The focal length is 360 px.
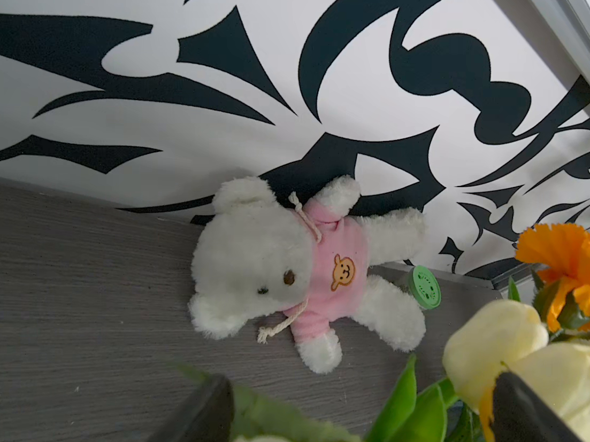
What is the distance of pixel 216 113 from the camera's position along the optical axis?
1.126 ft

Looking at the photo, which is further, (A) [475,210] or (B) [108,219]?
(A) [475,210]

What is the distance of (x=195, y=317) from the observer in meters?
0.385

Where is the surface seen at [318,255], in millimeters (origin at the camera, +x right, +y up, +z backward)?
(30, -35, -408)

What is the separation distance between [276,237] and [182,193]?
13.1 cm

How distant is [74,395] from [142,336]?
0.060 metres

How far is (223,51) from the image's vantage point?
294 mm

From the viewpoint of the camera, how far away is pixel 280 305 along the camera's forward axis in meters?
0.379

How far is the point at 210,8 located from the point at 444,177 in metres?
0.357

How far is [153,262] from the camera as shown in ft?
1.313

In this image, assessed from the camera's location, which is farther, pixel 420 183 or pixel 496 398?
pixel 420 183

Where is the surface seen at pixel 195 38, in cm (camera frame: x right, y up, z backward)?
(-7.4, 13.3, -28.3)

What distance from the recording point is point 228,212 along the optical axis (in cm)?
37.5

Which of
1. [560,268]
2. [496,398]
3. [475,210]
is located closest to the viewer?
[496,398]

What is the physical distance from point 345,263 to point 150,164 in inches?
9.12

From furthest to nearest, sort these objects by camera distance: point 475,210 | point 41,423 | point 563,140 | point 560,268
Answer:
1. point 475,210
2. point 563,140
3. point 41,423
4. point 560,268

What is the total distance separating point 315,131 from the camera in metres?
0.379

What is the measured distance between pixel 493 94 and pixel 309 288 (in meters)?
0.289

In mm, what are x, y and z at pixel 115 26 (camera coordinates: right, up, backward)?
(-125, 131, -273)

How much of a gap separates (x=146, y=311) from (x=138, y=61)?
212 mm

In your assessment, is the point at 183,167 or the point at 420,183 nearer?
the point at 183,167

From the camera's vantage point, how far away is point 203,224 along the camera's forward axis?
47.4 cm

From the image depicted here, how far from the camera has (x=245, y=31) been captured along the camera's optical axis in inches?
11.07
